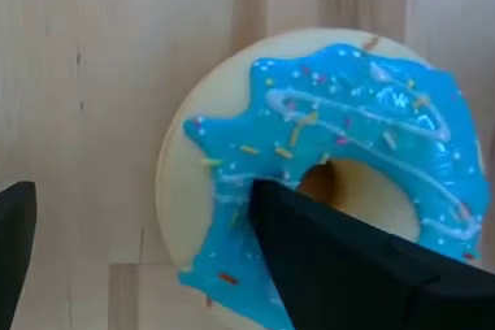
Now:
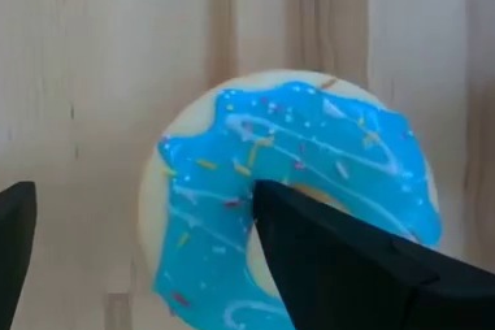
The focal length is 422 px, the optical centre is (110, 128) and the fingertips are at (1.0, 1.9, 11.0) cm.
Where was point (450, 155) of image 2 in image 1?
[482, 118]
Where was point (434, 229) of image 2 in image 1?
[485, 197]
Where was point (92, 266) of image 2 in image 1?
[97, 235]
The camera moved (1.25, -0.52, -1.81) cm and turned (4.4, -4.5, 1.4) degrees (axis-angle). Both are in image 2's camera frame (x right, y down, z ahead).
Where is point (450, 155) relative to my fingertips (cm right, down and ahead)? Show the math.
In image 1: (482, 118)
Lens distortion: small
Corrected for the turn = (482, 118) rotated by (-4.4, 4.5, -1.4) degrees = (546, 141)
Shift in x = 546 - 450 = 96 px
Pixels from centre = 546 - 110 = 436 px
Depth = (focal length * move right - pixels from centre * move ahead) / shift = (422 * 1.25 - 436 * (-1.81)) / 96 = (527.5 - (-789.16)) / 96 = 1316.66 / 96 = 13.7 cm
Right of the camera ~ 11.2 cm
Down from the camera ~ 0.9 cm
Offset = (right, down, depth) - fingertips = (11.2, 0.9, 13.7) - (1.0, 1.9, 11.0) = (10.2, -1.0, 2.7) cm
Is that point where the fingertips would close? no
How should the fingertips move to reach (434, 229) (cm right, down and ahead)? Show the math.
In image 1: (485, 197)
Lens distortion: small
Corrected for the turn = (485, 197) rotated by (-4.4, 4.5, -1.4) degrees = (558, 227)
Shift in x = 558 - 434 = 124 px
Pixels from centre = 558 - 110 = 448 px
Depth = (focal length * move right - pixels from centre * move ahead) / shift = (422 * 1.25 - 448 * (-1.81)) / 124 = (527.5 - (-810.88)) / 124 = 1338.38 / 124 = 10.8 cm
Right of the camera = (x - centre x) * depth / focal length = (434 - 110) * 10.8 / 422 = 8.3 cm
Down from the camera = (y - centre y) * depth / focal length = (229 - 128) * 10.8 / 422 = 2.6 cm
Offset = (right, down, depth) - fingertips = (8.3, 2.6, 10.8) - (1.0, 1.9, 11.0) = (7.3, 0.7, -0.2) cm
Is that point where the fingertips would close? no
